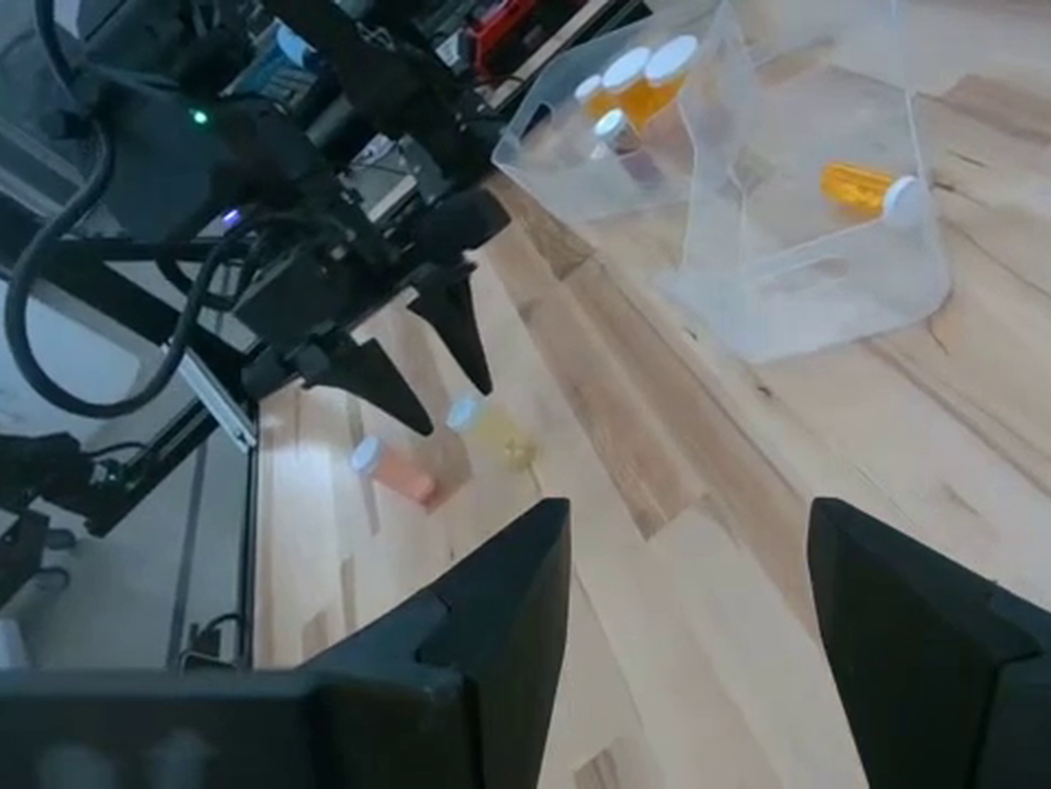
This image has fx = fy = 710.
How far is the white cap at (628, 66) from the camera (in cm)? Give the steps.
Real span ≈ 4.6 cm
Opposite edges: (606, 89), (646, 49)
Span in the image = √((646 - 606)² + (89 - 49)²) = 57 px
Distance = focal length × real span / span in the image = 710 × 4.6 / 57 = 57.3 cm
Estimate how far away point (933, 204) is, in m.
0.398
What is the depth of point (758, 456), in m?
0.373
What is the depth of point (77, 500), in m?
0.849
